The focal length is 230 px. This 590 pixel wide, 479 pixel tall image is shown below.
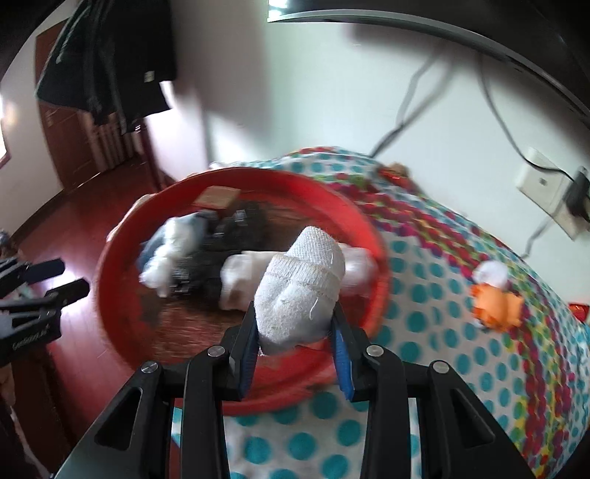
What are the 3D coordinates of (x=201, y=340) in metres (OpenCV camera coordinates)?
(-0.085, 0.084, 0.187)

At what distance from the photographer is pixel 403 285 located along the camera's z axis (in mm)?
240

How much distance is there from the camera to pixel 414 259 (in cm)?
25.9

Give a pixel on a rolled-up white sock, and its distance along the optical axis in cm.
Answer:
[301, 291], 10.1 cm

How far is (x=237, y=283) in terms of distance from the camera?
182 mm

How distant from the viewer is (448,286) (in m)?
0.242

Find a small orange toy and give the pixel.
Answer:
[498,302]

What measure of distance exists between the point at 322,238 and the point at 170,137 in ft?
4.564

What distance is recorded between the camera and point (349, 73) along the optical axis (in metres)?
0.347

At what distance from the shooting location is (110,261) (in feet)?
0.671

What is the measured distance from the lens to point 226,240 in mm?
225

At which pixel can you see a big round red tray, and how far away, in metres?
(111, 258), 0.208 metres

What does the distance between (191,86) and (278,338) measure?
3.375ft

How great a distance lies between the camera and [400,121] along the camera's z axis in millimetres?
346

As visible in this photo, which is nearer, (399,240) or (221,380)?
(221,380)

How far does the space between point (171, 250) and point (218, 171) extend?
0.571 feet

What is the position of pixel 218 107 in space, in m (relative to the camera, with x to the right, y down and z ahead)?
(-0.274, -0.514, 0.669)

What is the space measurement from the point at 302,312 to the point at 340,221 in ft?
0.731

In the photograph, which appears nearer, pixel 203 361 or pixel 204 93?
pixel 203 361
